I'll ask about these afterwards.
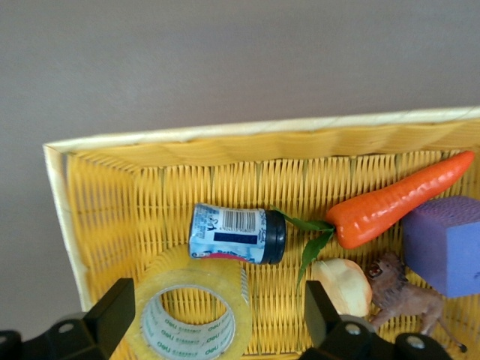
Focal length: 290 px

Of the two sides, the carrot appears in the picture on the right.
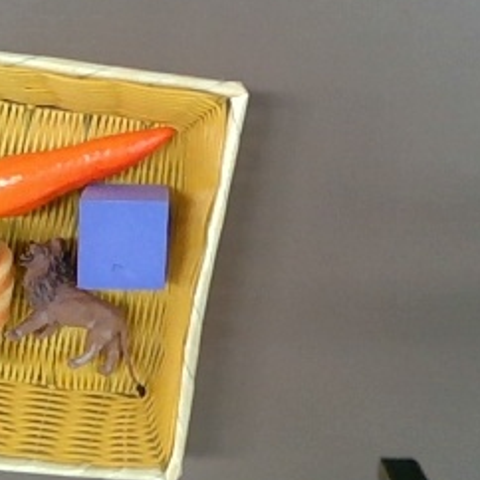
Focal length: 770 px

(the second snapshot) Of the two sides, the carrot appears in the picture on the left.
